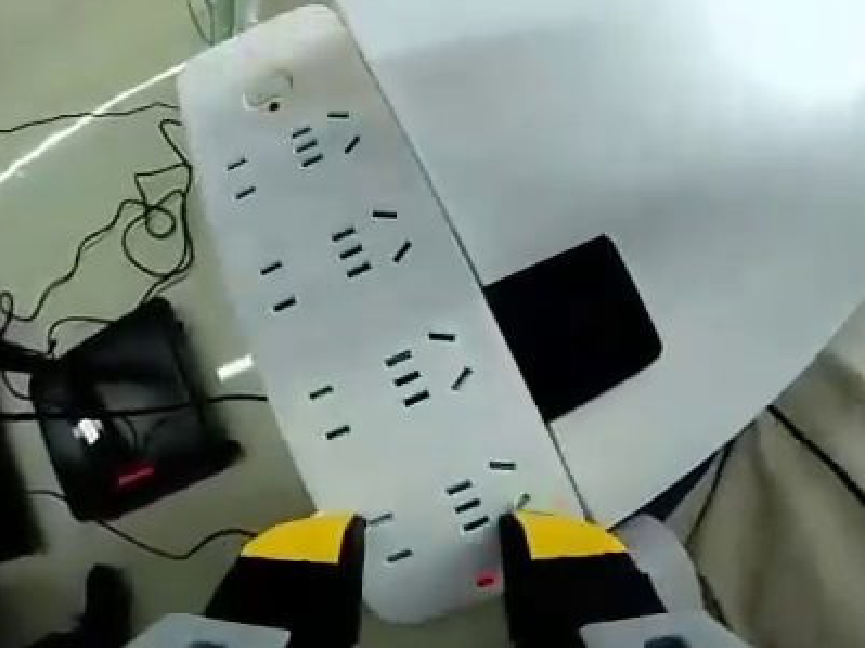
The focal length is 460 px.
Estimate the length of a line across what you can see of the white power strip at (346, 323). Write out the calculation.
Real size ≈ 7.1 cm
Opposite edges: (258, 365), (467, 266)
Size in the image = √((467 - 258)² + (365 - 266)²) = 231 px
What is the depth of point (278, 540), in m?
0.083
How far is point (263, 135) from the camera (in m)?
0.145
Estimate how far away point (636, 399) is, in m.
0.147
